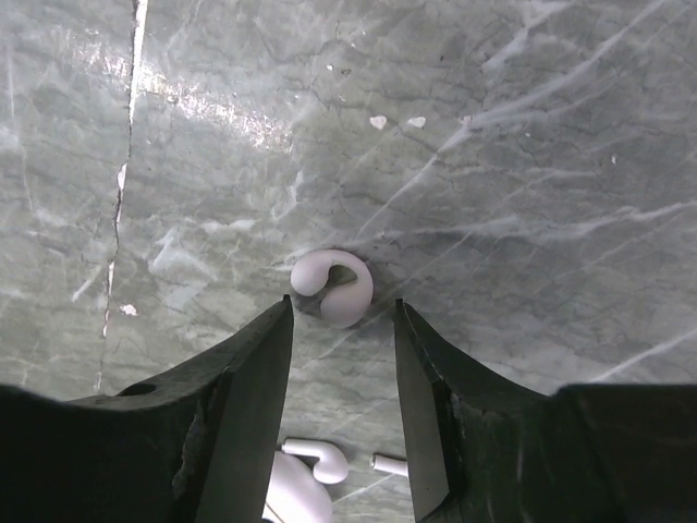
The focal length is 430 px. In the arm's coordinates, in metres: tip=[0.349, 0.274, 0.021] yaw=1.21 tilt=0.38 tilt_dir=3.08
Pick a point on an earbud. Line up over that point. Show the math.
Earbud: at (330, 471)
Going straight down, the gripper lands at: (341, 312)
Error right in the picture ≈ -0.006 m
Error up in the picture ≈ -0.087 m
Picture right, in the arm's axes = (cos(yaw), sin(yaw)) = (cos(1.21), sin(1.21)) = (0.353, 0.936)
Picture up, in the arm's axes = (-sin(yaw), cos(yaw)) = (-0.936, 0.353)
Move = error right × picture right + error up × picture up = -0.006 × (0.353, 0.936) + (-0.087) × (-0.936, 0.353) = (0.079, -0.036) m
Target = tip + move = (0.349, 0.274) + (0.079, -0.036) = (0.428, 0.238) m
Length of the move = √(0.079² + (-0.036)²) = 0.087 m
Lined up already (within 0.02 m)? 0.087 ≥ 0.02, so no
